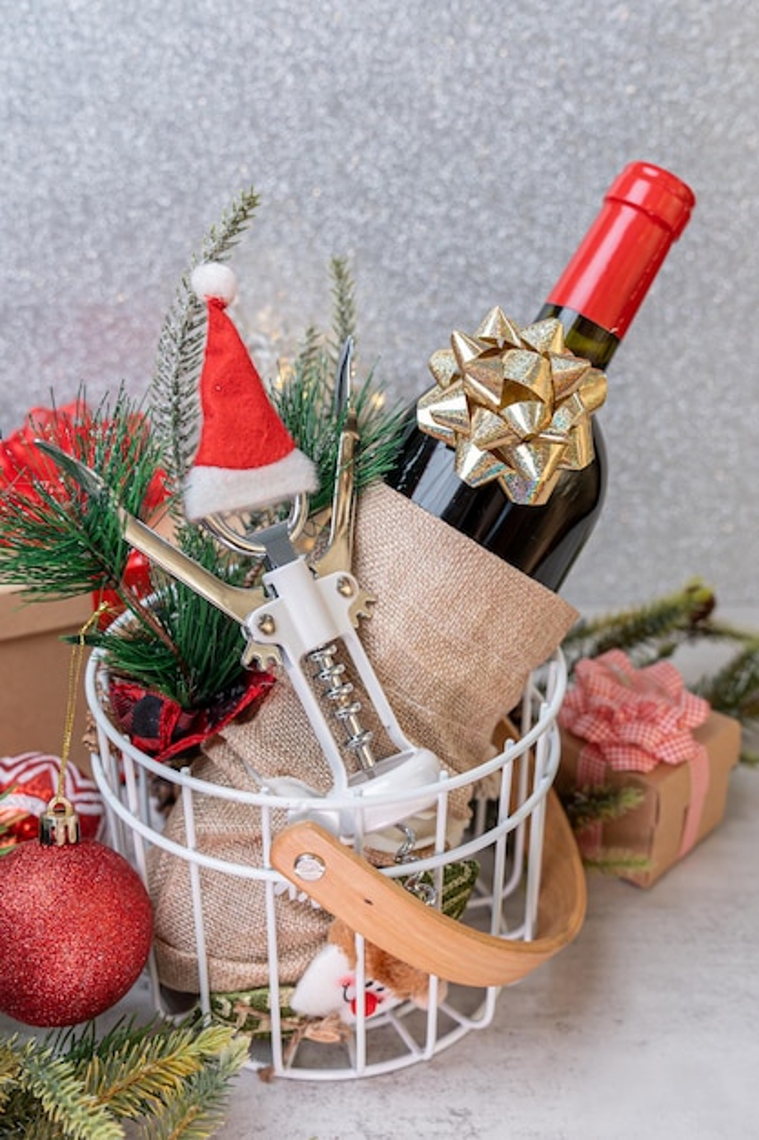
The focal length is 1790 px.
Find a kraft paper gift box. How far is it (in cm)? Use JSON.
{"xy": [645, 760], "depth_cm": 79.3}
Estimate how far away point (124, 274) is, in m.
0.931
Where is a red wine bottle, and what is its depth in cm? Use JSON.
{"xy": [590, 337], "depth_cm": 70.4}
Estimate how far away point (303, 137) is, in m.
0.921
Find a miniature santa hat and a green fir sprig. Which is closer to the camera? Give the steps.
Miniature santa hat: at (237, 421), depth ≈ 61.4 cm
Green fir sprig: at (190, 346), depth ≈ 72.7 cm
Compare the depths: 61.4 < 72.7
Closer: miniature santa hat
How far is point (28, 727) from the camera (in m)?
0.772
